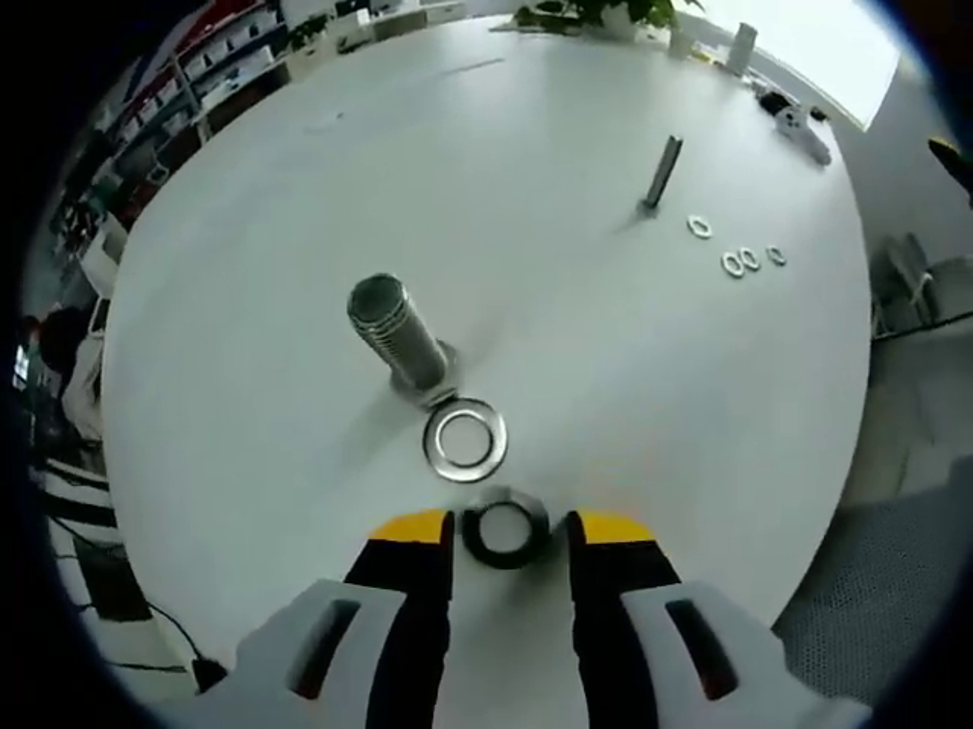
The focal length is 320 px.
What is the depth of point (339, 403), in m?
0.142
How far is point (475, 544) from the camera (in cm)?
12.0
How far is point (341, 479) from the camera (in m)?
0.129
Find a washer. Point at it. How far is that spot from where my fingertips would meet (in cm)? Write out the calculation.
Where the fingertips would meet: pixel (501, 495), depth ≈ 12.4 cm
Washer: pixel (458, 467), depth ≈ 13.1 cm
Forward = object depth - fingertip depth = 13.1 - 12.4 = 0.7 cm
Right of the fingertips ≈ -1.8 cm
Down from the fingertips ≈ -1.0 cm
Total distance = √(forward² + right² + down²) = √(0.7² + (-1.8)² + (-1.0)²) = 2.2 cm
